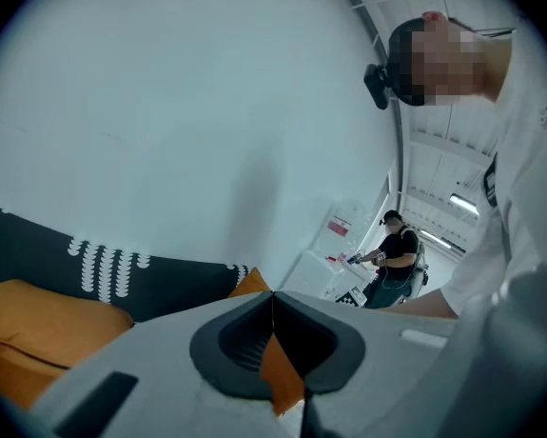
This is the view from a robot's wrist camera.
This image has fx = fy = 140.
Point [207, 268] — depth? Reply in plain English.
63.3 cm or so.
what is distance between point [289, 106] and point [297, 181]
Reply in plain English.
Straight line: 39.2 cm.
More than 28 cm between the camera and point [289, 106]? Reply YES or NO.
YES
Give me the direct distance from point [338, 246] to point [393, 174]. Reply in plain English.
Approximately 257.6 cm.
Estimate the extra distance from the camera to point [338, 246] compared with point [198, 300]. Reply in plain English.
Something like 39.0 cm.
If I'm looking through this camera, how far away is point [392, 200]? Reply in plain English.
325.8 cm, roughly.
Tell me if point [393, 174] is beyond 560 cm from the camera. Reply YES or NO.
NO
How far into the scene is point [297, 181], counting from the camera? Reply in plain English.
Roughly 80.1 cm from the viewpoint.
